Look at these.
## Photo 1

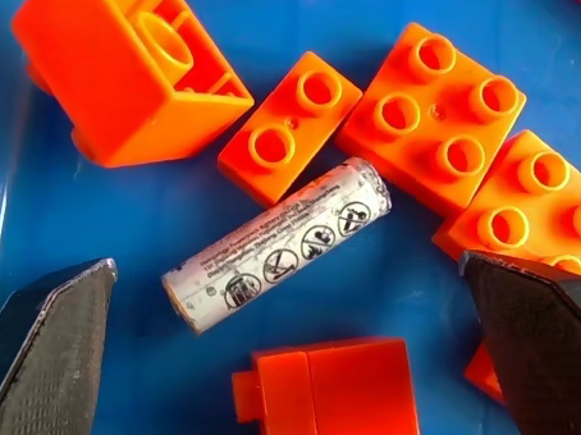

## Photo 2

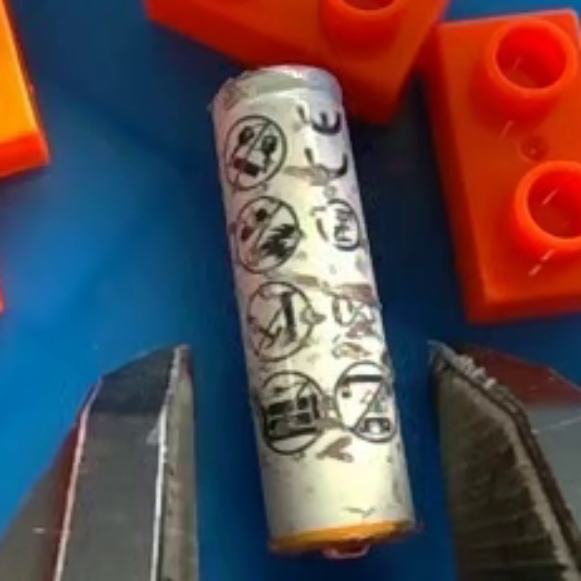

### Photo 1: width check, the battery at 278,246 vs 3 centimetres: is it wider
No.

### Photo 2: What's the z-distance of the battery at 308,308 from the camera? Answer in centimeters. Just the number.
10

